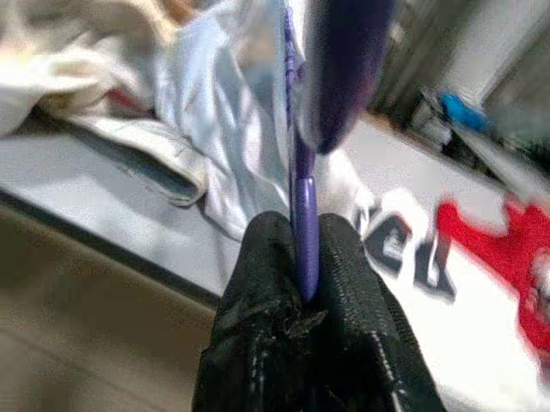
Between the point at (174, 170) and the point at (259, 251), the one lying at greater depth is the point at (174, 170).
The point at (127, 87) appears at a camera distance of 298 mm.
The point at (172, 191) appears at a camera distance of 259 mm.
